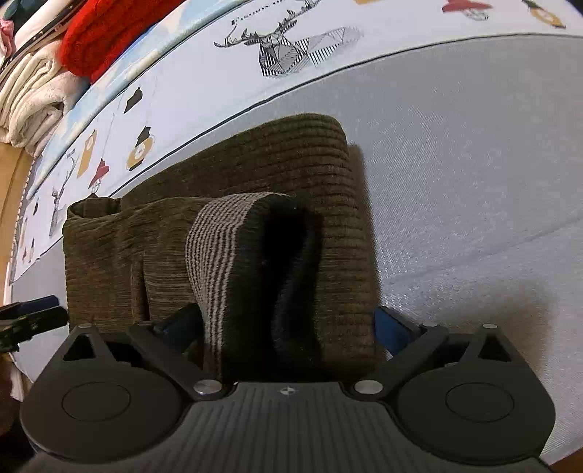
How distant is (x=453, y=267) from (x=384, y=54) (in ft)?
0.672

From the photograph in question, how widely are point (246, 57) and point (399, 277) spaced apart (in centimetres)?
31.0

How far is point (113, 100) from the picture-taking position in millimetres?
475

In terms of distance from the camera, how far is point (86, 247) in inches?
8.53

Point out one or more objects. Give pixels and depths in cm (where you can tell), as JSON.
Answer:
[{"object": "red blanket", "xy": [109, 32]}, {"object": "striped waistband", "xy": [218, 247]}, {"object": "pants", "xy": [291, 174], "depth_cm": 14.4}]

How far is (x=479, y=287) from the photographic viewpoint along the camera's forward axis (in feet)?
0.440

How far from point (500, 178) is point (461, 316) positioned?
0.097m

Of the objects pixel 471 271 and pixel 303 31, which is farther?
pixel 303 31

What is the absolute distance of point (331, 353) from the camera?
12.7 centimetres

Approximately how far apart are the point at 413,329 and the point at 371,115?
17.0cm

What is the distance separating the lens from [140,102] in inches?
15.30

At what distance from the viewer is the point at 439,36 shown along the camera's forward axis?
179mm

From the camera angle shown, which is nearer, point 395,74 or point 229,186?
point 229,186

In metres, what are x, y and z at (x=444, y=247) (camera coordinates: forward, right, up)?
(0.150, 0.098, -0.002)

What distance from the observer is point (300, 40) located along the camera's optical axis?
254 mm

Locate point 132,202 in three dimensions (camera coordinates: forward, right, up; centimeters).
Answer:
(22.8, -14.8, 4.0)

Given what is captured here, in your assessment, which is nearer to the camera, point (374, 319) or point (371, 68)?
point (374, 319)

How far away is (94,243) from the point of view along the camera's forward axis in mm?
210
